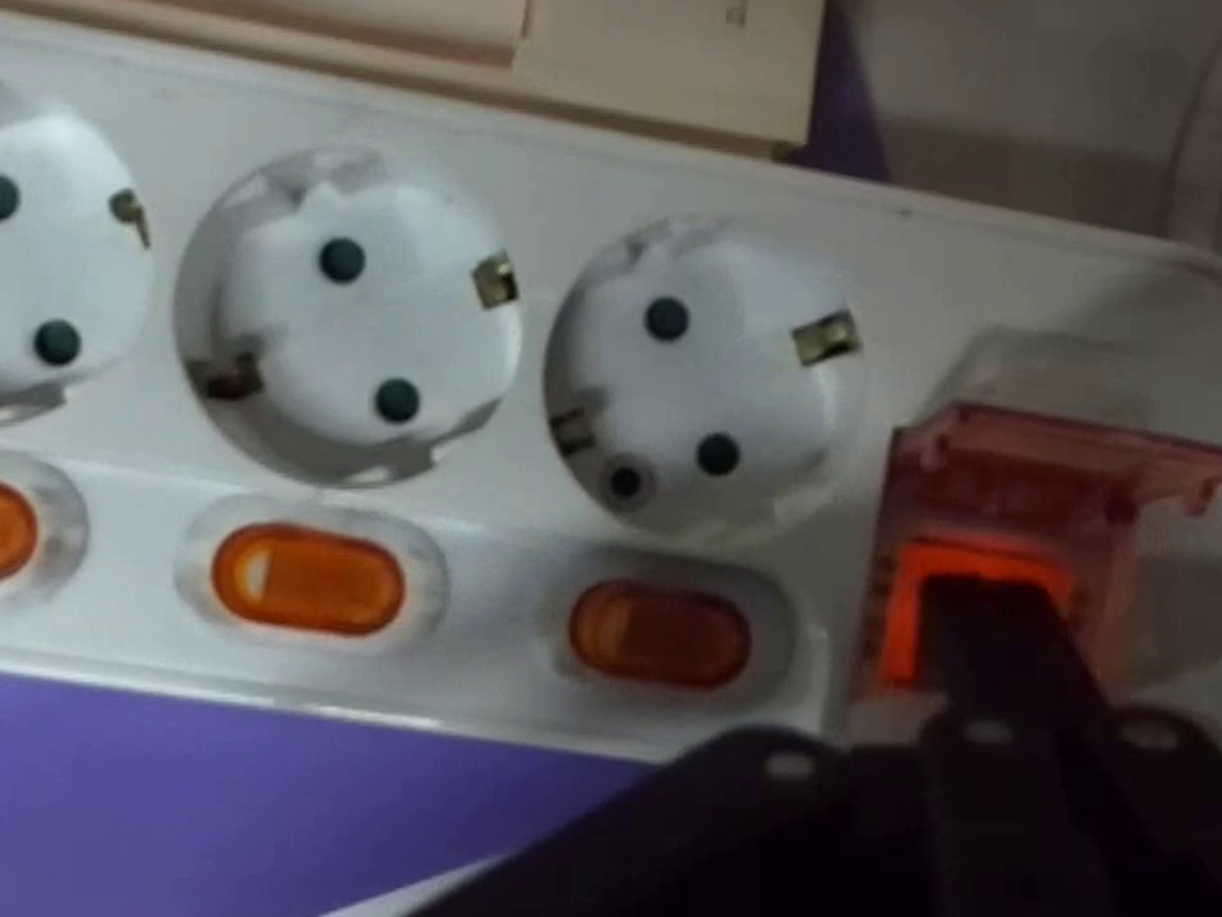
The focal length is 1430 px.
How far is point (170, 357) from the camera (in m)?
0.163
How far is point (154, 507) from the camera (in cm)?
16.6
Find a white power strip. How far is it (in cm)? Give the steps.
Position in the image: (790, 261)
Opposite edges: (289, 707), (402, 96)
Apparent size = √((402 - 289)² + (707 - 96)²) = 621 px
True size ≈ 7.3 cm
Depth = focal length · true size / apparent size = 1430 · 7.3 / 621 = 16.8 cm
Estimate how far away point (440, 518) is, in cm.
16.9
